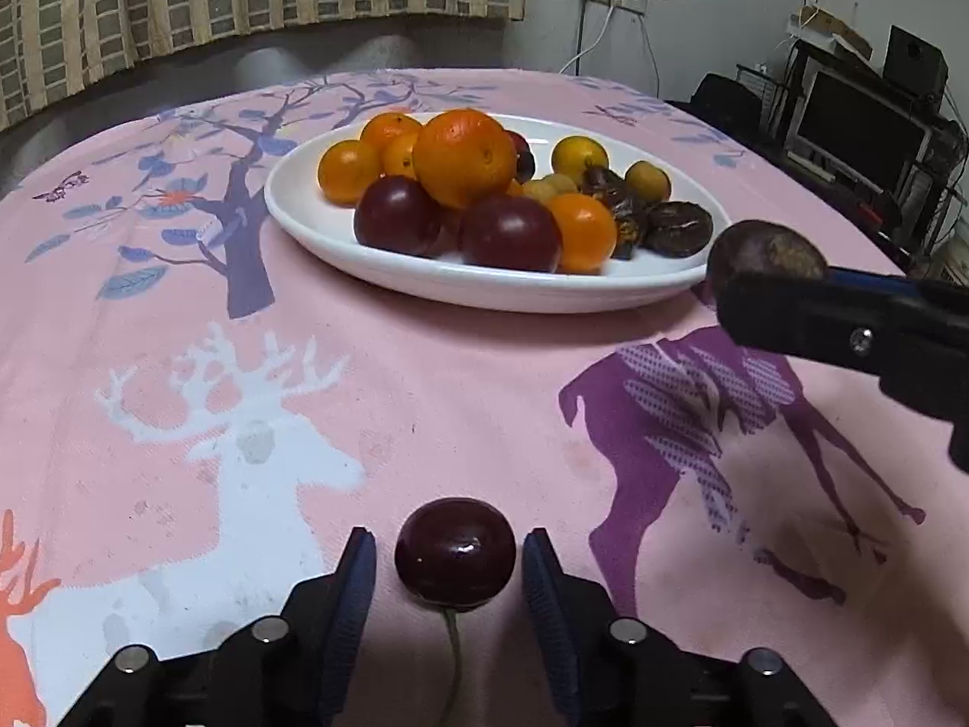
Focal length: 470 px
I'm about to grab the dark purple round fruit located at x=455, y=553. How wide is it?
2.9 centimetres.

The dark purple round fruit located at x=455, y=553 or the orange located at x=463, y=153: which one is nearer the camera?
The dark purple round fruit.

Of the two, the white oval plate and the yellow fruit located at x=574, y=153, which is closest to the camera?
The white oval plate.

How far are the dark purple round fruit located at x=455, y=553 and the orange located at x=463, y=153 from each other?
14.3 centimetres.

